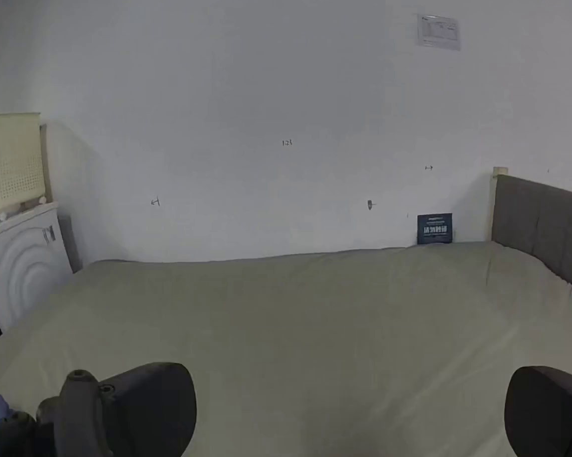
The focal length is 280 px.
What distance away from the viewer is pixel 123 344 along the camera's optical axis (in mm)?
662

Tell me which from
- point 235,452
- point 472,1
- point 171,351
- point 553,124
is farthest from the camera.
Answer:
point 553,124

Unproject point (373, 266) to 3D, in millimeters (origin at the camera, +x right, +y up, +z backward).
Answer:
(314, -141, -984)

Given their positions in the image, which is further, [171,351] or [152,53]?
[152,53]

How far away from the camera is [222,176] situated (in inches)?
46.92

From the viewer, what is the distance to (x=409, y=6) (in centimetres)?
90.3

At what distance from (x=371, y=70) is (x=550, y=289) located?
1.047m

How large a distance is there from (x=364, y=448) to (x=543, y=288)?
68.3 cm

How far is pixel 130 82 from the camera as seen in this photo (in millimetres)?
1106

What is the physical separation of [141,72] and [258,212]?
0.863 metres

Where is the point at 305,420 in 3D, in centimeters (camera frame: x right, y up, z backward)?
(1.7, -32.9, -41.8)

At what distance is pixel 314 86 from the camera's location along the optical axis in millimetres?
1057

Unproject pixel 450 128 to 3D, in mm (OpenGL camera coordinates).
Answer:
(696, 448, -1039)

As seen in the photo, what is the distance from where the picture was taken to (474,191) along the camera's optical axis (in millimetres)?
1101

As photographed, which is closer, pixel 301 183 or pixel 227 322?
pixel 227 322

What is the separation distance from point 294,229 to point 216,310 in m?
0.533

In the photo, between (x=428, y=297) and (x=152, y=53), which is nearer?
(x=428, y=297)

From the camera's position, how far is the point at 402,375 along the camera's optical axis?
0.474 meters

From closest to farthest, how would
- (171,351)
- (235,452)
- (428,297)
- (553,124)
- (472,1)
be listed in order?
(235,452)
(171,351)
(428,297)
(472,1)
(553,124)

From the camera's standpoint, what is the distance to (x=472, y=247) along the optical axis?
39.01 inches

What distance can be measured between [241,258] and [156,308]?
504 millimetres

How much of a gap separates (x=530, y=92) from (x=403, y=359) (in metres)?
1.403

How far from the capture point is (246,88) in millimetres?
1082
